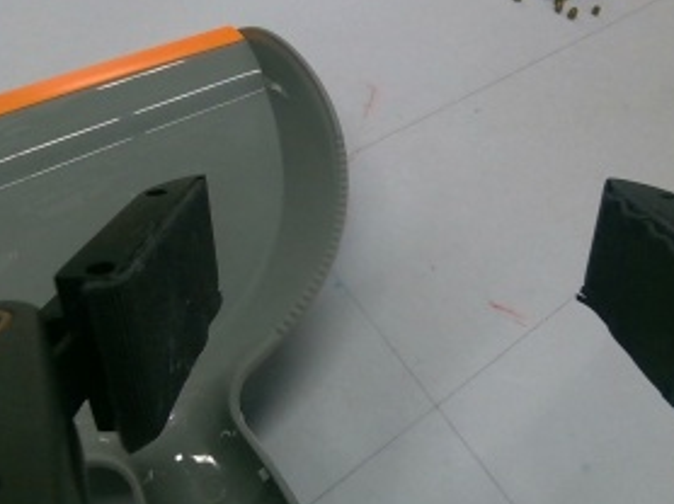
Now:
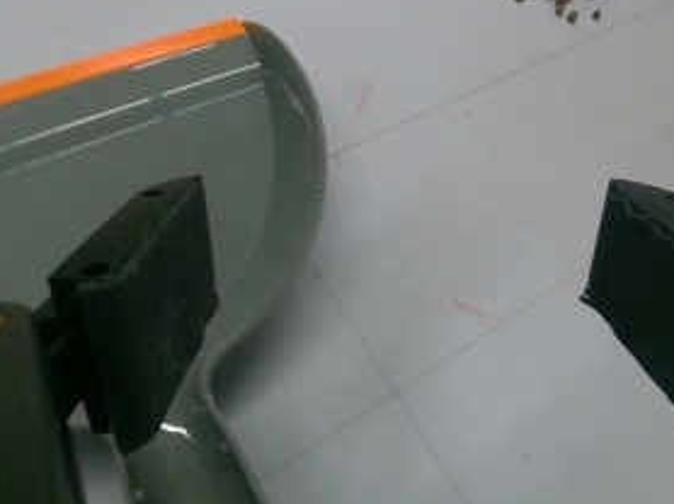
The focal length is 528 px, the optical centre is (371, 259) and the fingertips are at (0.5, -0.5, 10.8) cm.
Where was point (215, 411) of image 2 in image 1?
[247, 432]
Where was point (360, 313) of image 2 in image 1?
[388, 321]
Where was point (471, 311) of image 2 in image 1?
[507, 312]
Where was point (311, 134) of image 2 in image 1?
[323, 135]
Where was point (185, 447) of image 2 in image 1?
[214, 478]
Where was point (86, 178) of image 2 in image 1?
[81, 192]
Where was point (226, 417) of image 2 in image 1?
[260, 439]
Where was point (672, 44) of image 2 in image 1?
out of view
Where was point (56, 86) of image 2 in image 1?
[38, 100]
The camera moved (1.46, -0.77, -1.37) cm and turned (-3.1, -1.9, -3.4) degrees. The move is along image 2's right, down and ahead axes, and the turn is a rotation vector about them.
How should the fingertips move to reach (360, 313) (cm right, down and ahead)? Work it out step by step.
Same point in image 1: (388, 321)
Lens distortion: small
With the camera's turn undone = (388, 321) rotated by (3.1, 1.9, 3.4) degrees = (403, 294)
Shift in x = 403 - 360 = 43 px
Pixels from centre = 403 - 371 = 32 px
Depth = (focal length × move right - pixels from centre × move ahead) / shift = (528 × 1.46 - 32 × (-1.37)) / 43 = (770.88 - (-43.84)) / 43 = 814.72 / 43 = 18.9 cm
Right of the camera = (x - centre x) × depth / focal length = (360 - 371) × 18.9 / 528 = -0.4 cm
Down from the camera = (y - centre y) × depth / focal length = (313 - 259) × 18.9 / 528 = 1.9 cm
From the fingertips = (right, down, depth) - fingertips = (-0.4, 1.9, 18.9) - (0.5, -0.5, 10.8) = (-0.9, 2.4, 8.1) cm
If I closed now, would that point be between the fingertips? no
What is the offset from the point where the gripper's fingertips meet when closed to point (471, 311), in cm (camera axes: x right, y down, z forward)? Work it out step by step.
Same point in image 1: (507, 312)
Lens distortion: small
With the camera's turn undone = (507, 312) rotated by (3.1, 1.9, 3.4) degrees = (523, 292)
Shift in x = 523 - 471 = 52 px
Pixels from centre = 523 - 371 = 152 px
Depth = (focal length × move right - pixels from centre × move ahead) / shift = (528 × 1.46 - 152 × (-1.37)) / 52 = (770.88 - (-208.24)) / 52 = 979.12 / 52 = 18.8 cm
Right of the camera = (x - centre x) × depth / focal length = (471 - 371) × 18.8 / 528 = 3.6 cm
Down from the camera = (y - centre y) × depth / focal length = (311 - 259) × 18.8 / 528 = 1.9 cm
From the fingertips = (right, down, depth) - fingertips = (3.6, 1.9, 18.8) - (0.5, -0.5, 10.8) = (3.1, 2.4, 8.0) cm
If I closed now, would that point be between the fingertips? no
